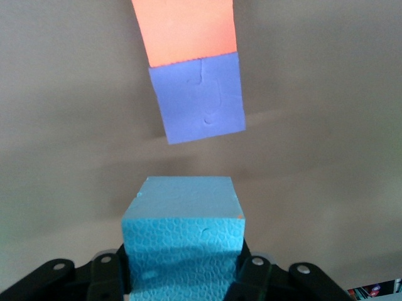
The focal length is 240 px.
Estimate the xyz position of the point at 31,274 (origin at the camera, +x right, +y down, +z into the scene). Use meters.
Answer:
(-0.071, 0.051, 0.100)

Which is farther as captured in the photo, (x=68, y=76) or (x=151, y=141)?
(x=151, y=141)

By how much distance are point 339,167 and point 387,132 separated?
0.062 m

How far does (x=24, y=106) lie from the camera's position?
221 mm

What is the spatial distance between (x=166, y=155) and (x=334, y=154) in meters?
0.193

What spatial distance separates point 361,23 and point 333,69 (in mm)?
42

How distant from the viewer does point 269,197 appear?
0.307 m

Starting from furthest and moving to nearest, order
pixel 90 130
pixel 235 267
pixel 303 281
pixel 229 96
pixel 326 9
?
pixel 90 130 > pixel 326 9 > pixel 229 96 > pixel 235 267 > pixel 303 281

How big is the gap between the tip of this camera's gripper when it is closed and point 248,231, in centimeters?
19.1

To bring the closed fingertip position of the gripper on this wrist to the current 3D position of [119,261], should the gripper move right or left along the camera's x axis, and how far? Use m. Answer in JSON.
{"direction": "left", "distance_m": 0.029}

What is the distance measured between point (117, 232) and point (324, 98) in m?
0.291

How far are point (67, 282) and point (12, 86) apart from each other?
191 millimetres

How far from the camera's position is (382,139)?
0.910 feet

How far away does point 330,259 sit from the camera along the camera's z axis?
0.389 meters

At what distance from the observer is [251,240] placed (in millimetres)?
345

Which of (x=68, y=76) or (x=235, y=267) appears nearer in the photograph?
(x=235, y=267)

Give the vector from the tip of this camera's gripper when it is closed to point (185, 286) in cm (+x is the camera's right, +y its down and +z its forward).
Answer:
(0.2, 0.5, -4.3)

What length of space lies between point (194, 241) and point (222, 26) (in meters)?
0.128

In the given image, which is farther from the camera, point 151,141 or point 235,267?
point 151,141

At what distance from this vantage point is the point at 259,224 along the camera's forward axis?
330mm

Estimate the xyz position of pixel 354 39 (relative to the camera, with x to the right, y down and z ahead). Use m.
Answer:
(0.137, -0.103, 0.218)

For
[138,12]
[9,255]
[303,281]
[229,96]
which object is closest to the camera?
[303,281]

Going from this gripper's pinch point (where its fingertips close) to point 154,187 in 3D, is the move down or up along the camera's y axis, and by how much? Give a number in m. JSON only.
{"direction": "up", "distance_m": 0.041}

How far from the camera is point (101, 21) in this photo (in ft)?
0.631

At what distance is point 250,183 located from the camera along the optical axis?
0.292m

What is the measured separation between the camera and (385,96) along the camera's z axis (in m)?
0.250

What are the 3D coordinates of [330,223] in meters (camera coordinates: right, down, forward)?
(0.182, 0.100, 0.344)
